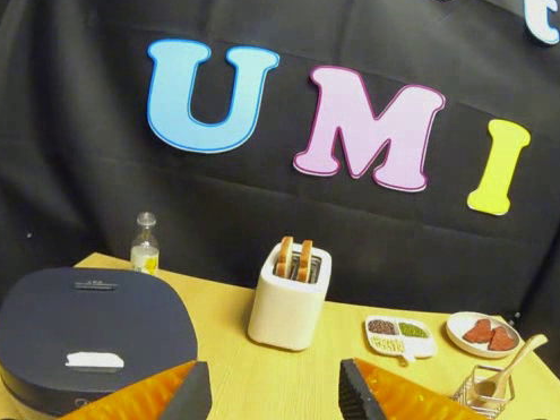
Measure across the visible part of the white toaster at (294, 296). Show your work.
Real span ≈ 12.2 cm
Endpoints: (255, 288), (323, 303)
Span in pixels = √((323 − 255)² + (303 − 288)²) = 70 px
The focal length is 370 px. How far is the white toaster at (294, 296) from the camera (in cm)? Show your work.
Depth = focal length × real span / span in pixels = 370 × 12.2 / 70 = 64.5 cm
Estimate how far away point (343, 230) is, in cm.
94.1
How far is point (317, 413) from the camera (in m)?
0.468
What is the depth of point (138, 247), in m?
0.778
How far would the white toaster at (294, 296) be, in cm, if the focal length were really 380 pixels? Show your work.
Depth = focal length × real span / span in pixels = 380 × 12.2 / 70 = 66.2 cm
